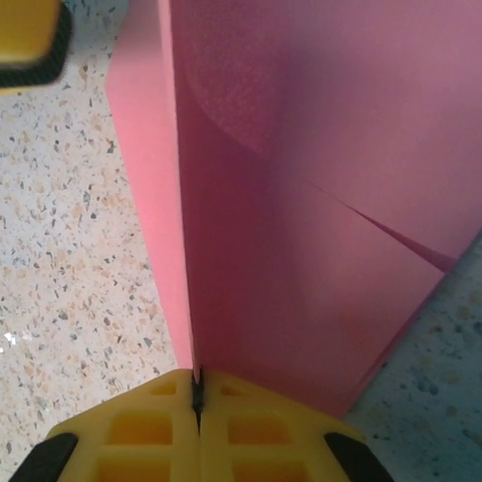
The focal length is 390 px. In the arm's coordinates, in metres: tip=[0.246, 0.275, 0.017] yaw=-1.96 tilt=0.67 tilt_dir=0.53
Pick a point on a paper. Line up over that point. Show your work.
Paper: pixel (323, 201)
Spot straight below the gripper: (219, 377)
Gap right in the picture ≈ 0.027 m
Gap up in the picture ≈ 0.043 m
Picture right, in the arm's axes = (cos(yaw), sin(yaw)) = (cos(-1.96), sin(-1.96)) = (-0.379, -0.925)
Picture up, in the arm's axes = (-sin(yaw), cos(yaw)) = (0.925, -0.379)
Move = gap right * picture right + gap up * picture up = 0.027 * (-0.379, -0.925) + 0.043 * (0.925, -0.379) = (0.030, -0.041) m
Goal = tip + move = (0.246, 0.275) + (0.030, -0.041) = (0.276, 0.234) m
Length of the move = sqrt(0.030^2 + (-0.041)^2) = 0.051 m
Lined up to begin with (within 0.02 m)? 0.051 >= 0.02, so no
